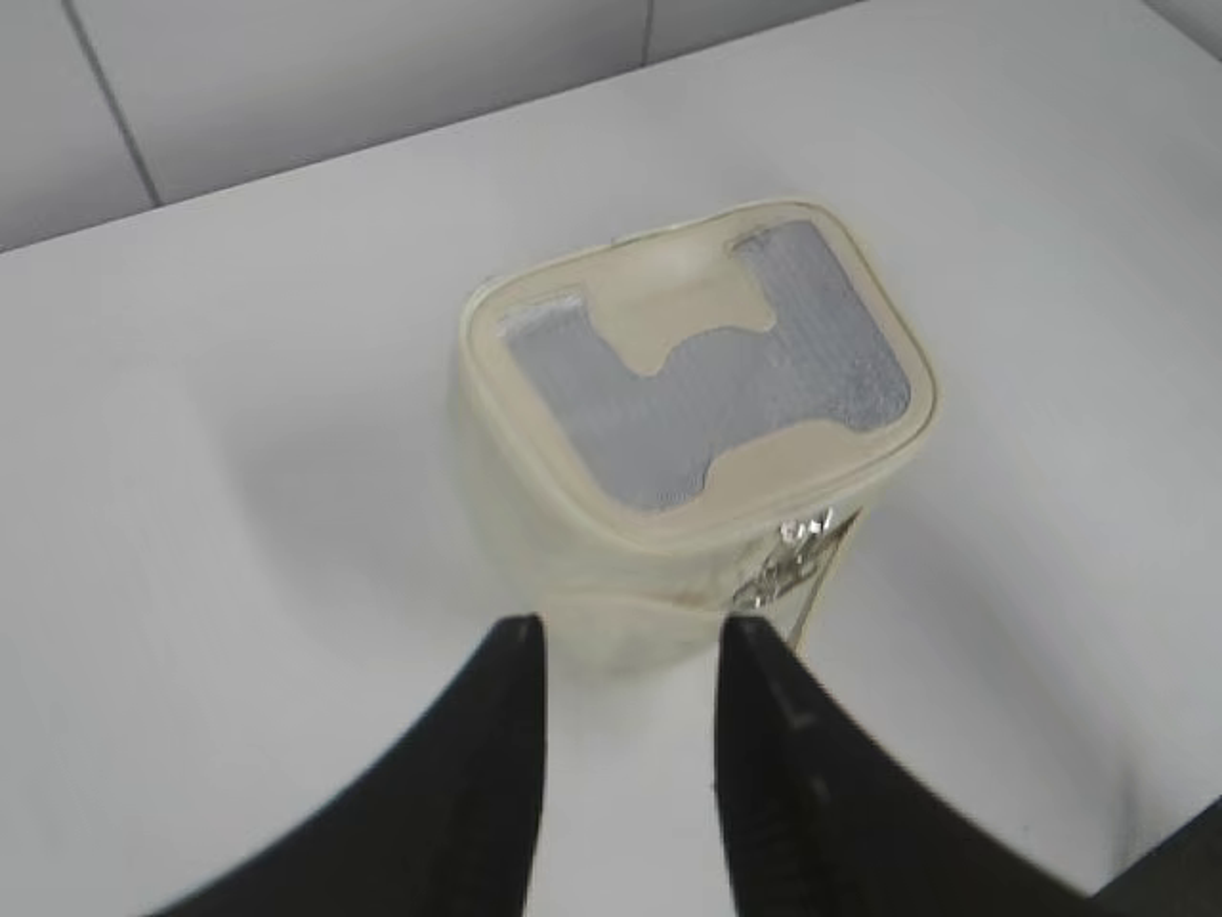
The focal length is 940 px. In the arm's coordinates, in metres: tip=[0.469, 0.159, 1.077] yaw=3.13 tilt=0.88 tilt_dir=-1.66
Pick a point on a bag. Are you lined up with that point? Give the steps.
Bag: at (697, 402)
Going straight down, the gripper lands at: (539, 880)
Gap right in the picture ≈ 0.046 m
Gap up in the picture ≈ 0.153 m
Picture right, in the arm's axes = (cos(yaw), sin(yaw)) = (cos(3.13), sin(3.13)) = (-1.000, 0.012)
Picture up, in the arm's axes = (-sin(yaw), cos(yaw)) = (-0.012, -1.000)
Move = gap right · picture right + gap up · picture up = 0.046 · (-1.000, 0.012) + 0.153 · (-0.012, -1.000) = (-0.048, -0.152) m
New position = tip + move = (0.469, 0.159) + (-0.048, -0.152) = (0.421, 0.007) m
Length of the move = √((-0.048)² + (-0.152)²) = 0.159 m
Lined up (within 0.02 m)? 0.159 ≥ 0.02, so no
